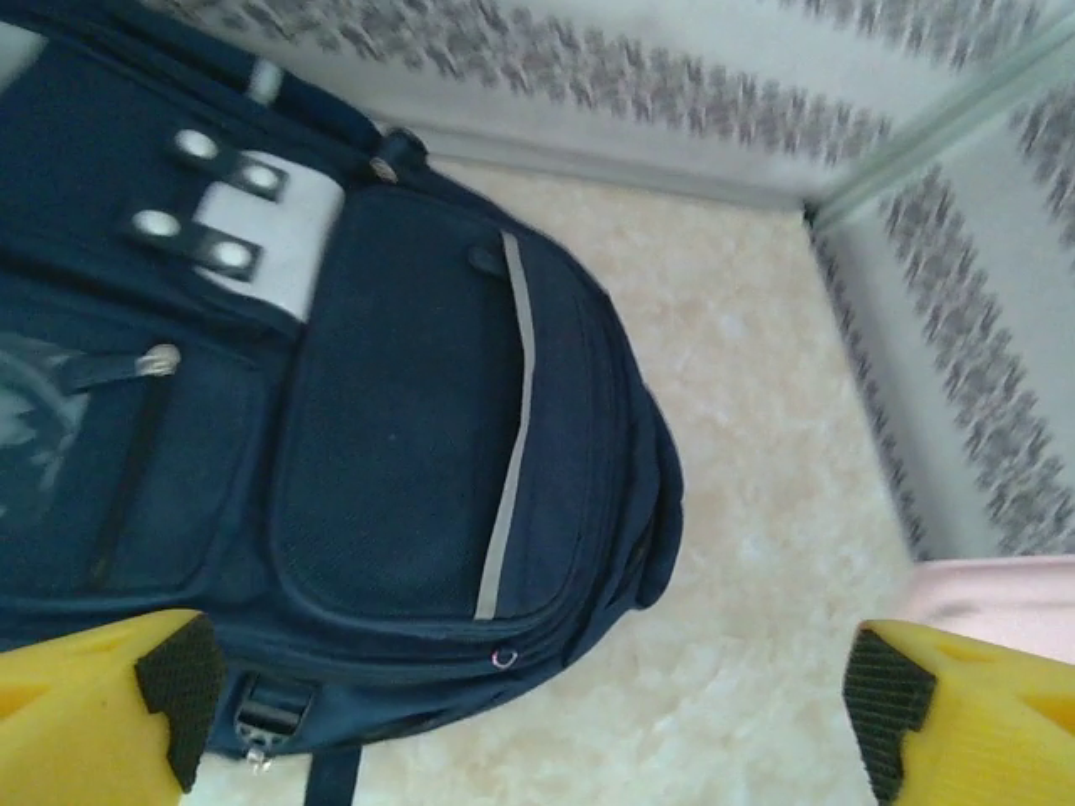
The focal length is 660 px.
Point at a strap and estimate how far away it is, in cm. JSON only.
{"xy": [333, 771], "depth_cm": 34.0}
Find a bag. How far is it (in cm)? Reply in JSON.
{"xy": [323, 407], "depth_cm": 30.3}
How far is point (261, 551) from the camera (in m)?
0.280
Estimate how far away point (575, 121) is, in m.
0.556
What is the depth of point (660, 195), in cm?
60.2
